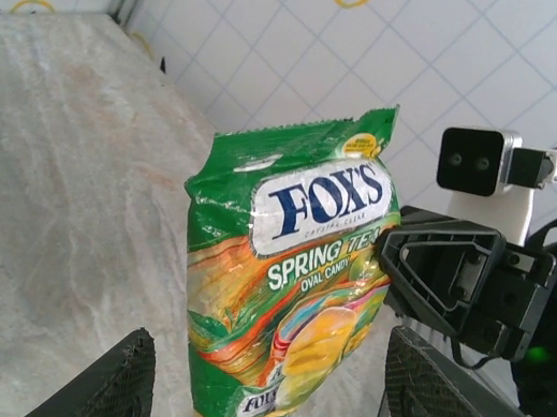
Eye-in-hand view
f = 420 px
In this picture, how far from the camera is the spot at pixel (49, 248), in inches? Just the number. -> 15.3
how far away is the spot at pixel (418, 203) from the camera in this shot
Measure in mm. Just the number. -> 674
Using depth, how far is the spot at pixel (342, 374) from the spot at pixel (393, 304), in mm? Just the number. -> 314
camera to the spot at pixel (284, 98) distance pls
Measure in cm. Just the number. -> 69.2
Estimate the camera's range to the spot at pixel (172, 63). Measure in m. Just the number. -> 0.751
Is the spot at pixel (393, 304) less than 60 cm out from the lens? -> yes
